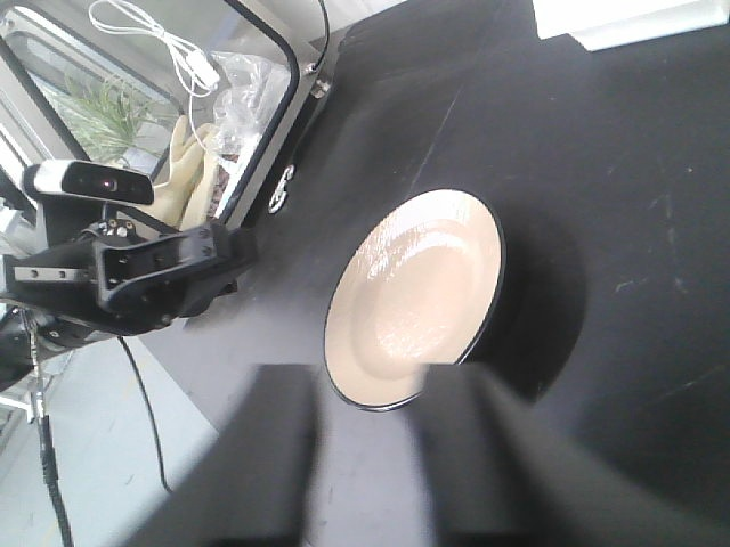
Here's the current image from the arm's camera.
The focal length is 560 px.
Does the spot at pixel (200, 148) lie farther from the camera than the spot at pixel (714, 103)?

Yep.

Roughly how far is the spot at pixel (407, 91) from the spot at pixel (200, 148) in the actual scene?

About 367 mm, straight-line.

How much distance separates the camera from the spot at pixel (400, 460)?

Maybe 477 mm.

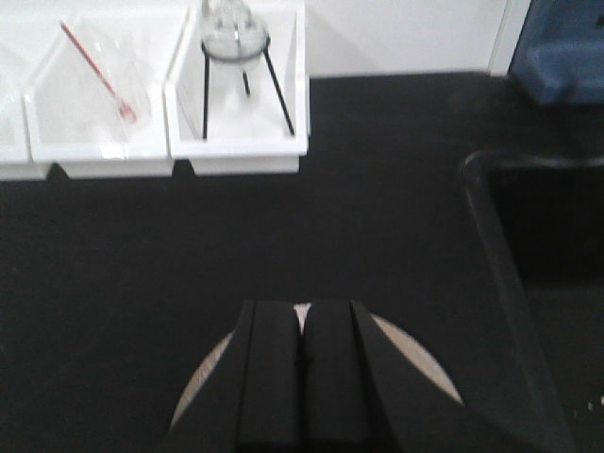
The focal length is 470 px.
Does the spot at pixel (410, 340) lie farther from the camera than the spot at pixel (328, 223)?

Nope.

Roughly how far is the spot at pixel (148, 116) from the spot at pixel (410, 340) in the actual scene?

About 478 mm, straight-line.

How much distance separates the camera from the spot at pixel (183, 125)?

Maybe 536 mm.

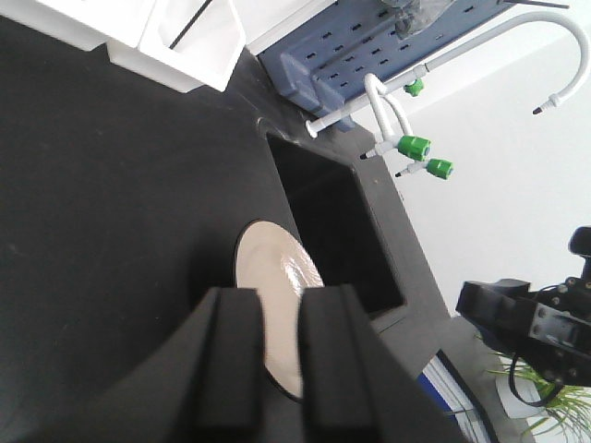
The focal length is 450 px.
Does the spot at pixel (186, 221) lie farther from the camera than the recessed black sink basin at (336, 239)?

Nope.

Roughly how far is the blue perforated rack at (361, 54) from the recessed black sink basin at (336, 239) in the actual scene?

About 431 mm, straight-line.

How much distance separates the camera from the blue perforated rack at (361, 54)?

Maybe 996 mm.

